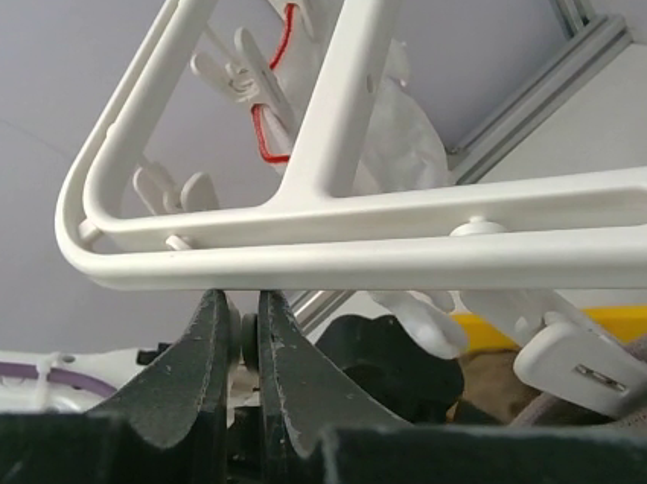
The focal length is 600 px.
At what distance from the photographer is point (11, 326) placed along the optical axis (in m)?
0.66

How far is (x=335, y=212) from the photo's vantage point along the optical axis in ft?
0.45

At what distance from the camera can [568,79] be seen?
0.76 meters

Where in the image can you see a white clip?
[567,359]

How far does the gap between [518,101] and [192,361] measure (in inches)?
29.57

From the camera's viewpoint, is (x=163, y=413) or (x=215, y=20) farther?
(x=215, y=20)

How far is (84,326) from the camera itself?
0.69m

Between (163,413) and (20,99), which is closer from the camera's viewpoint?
(163,413)

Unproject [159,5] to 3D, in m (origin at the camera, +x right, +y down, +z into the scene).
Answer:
(-0.166, -0.240, 0.582)

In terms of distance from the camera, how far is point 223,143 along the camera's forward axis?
26.48 inches

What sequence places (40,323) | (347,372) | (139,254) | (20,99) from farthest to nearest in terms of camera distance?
(40,323)
(20,99)
(347,372)
(139,254)

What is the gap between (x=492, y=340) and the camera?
538 millimetres

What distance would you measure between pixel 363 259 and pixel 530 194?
36 mm

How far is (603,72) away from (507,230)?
73.7cm

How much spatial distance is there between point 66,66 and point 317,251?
535 mm

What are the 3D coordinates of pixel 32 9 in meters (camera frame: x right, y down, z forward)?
(-0.279, -0.223, 0.537)

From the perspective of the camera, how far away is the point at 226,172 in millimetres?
688

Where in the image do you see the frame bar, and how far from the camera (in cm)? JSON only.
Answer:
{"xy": [387, 238], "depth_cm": 13.6}

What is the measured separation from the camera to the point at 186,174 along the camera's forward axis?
2.191 ft
